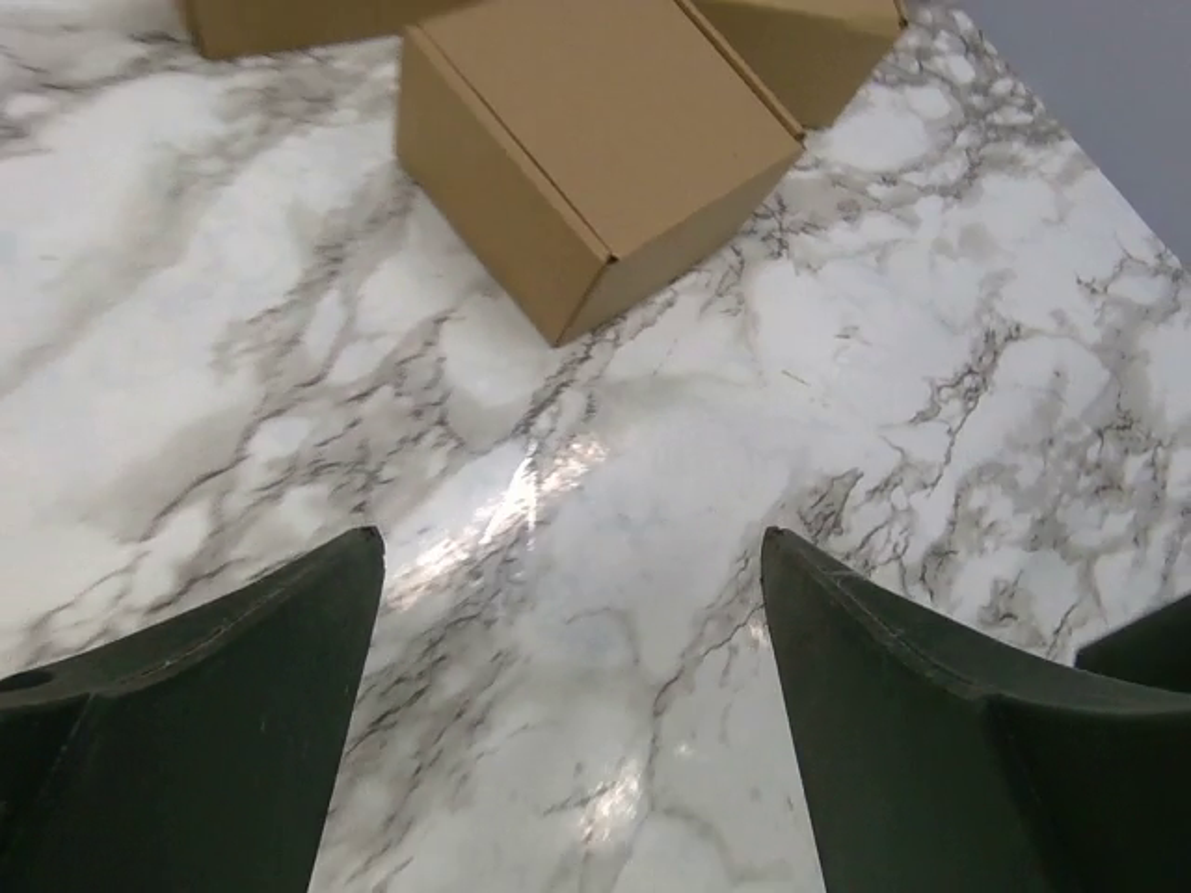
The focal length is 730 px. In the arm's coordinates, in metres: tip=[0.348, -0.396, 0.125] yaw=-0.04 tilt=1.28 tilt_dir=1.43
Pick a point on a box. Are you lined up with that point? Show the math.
Box: pixel (592, 140)
Where the gripper would land, going straight down: (485, 625)
Gap right in the image ≈ 0.016 m
Gap up in the image ≈ 0.148 m
Image right, in the arm's axes = (cos(yaw), sin(yaw)) = (cos(-0.04), sin(-0.04)) = (0.999, -0.040)
Image up, in the arm's axes = (-sin(yaw), cos(yaw)) = (0.040, 0.999)
Move = gap right × image right + gap up × image up = 0.016 × (0.999, -0.040) + 0.148 × (0.040, 0.999) = (0.022, 0.147) m
New position = tip + move = (0.348, -0.396) + (0.022, 0.147) = (0.370, -0.249) m
Length of the move = √(0.022² + 0.147²) = 0.149 m
Lined up (within 0.02 m)? 0.149 ≥ 0.02, so no
